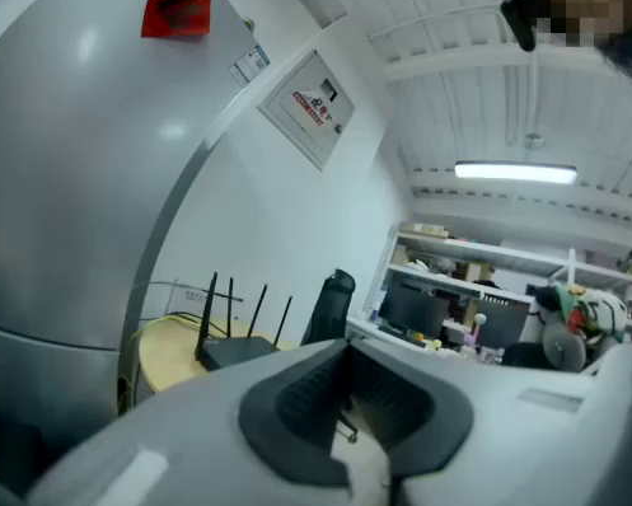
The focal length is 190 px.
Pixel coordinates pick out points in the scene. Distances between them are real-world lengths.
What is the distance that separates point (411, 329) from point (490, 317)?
0.63m

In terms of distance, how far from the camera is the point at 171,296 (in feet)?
1.98

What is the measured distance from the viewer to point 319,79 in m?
0.79

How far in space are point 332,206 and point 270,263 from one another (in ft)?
1.55

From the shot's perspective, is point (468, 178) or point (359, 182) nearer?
point (359, 182)

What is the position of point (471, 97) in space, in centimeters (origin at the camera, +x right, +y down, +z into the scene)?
(122.3, -126.5, 97.4)

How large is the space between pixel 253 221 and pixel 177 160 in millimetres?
404

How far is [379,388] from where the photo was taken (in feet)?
0.24

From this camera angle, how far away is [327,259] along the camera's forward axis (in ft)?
3.67

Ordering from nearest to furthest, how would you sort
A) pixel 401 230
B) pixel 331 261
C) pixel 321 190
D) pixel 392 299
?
pixel 321 190
pixel 331 261
pixel 392 299
pixel 401 230

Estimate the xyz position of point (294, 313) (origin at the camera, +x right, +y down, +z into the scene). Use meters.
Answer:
(-0.121, 0.330, 1.029)

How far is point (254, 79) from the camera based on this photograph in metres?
0.60

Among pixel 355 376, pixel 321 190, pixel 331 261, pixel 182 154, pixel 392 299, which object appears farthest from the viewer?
pixel 392 299

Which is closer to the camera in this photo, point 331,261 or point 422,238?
point 331,261

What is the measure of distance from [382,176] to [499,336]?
5.378 feet

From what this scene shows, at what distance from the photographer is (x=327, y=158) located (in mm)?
946

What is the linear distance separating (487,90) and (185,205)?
2075mm

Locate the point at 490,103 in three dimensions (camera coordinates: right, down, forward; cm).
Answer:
(136.8, -120.4, 91.1)

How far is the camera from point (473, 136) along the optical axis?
1.28 meters

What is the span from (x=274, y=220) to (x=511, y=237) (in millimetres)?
2817

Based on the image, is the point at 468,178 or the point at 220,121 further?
the point at 468,178

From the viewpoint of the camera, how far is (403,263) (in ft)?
6.13

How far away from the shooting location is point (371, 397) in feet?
0.26
